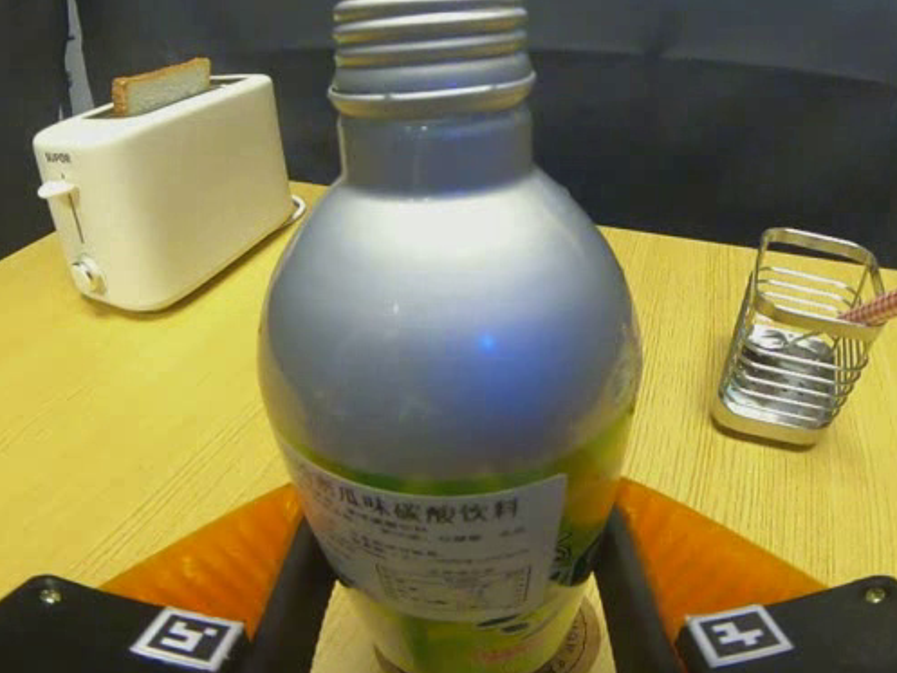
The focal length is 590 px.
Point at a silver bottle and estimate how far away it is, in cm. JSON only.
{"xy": [452, 338], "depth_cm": 7.2}
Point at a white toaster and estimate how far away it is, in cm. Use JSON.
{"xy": [163, 179], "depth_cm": 39.4}
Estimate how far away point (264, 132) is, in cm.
49.7
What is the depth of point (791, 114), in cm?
53.2
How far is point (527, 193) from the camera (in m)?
0.083
